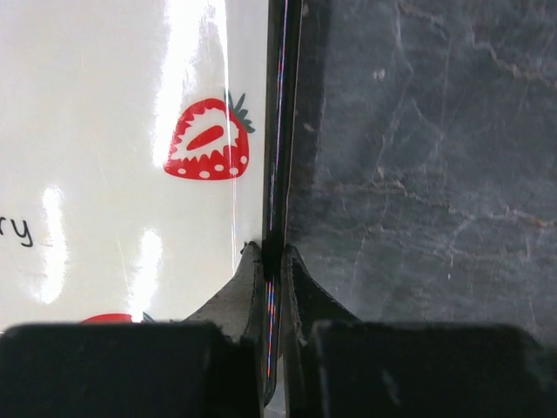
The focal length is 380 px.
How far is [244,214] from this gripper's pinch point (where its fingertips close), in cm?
2.0

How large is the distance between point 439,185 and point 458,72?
3.8 centimetres

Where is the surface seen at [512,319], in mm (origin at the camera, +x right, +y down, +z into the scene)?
(98, 46, 156)

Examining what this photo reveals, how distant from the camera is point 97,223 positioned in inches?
6.59

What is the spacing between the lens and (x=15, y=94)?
0.143m

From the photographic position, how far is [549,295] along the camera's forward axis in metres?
0.147

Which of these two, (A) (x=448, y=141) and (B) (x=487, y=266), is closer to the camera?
(A) (x=448, y=141)

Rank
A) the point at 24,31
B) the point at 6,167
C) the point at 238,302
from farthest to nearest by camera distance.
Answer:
the point at 6,167 > the point at 24,31 > the point at 238,302

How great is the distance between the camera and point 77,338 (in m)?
0.033

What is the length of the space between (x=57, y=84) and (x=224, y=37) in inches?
2.65

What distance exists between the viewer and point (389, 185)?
13.6 centimetres

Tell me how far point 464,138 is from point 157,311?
158 mm

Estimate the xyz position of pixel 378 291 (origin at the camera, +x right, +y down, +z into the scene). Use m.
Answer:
(0.043, 0.035, 0.161)

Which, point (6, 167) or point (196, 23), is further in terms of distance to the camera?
point (6, 167)

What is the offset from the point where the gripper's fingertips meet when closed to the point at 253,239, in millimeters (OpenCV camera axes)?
(-9, -5, 7)

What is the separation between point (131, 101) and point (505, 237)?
146mm

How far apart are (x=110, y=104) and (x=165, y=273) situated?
79mm

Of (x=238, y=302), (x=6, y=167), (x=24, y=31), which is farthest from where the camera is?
(x=6, y=167)

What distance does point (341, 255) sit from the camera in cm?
15.5

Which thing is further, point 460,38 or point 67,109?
point 67,109

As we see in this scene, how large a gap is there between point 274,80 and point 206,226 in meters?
0.067

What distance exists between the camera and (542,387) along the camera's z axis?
0.031 m

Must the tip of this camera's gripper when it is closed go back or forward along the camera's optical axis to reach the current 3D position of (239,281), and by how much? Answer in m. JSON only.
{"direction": "back", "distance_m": 0.047}

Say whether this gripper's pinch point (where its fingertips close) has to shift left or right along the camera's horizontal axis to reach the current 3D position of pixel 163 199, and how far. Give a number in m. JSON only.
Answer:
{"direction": "left", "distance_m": 0.046}

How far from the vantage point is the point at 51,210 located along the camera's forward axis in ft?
0.552

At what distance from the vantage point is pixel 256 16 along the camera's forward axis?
115 mm

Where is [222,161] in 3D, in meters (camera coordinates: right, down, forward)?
(-0.021, -0.018, 0.141)
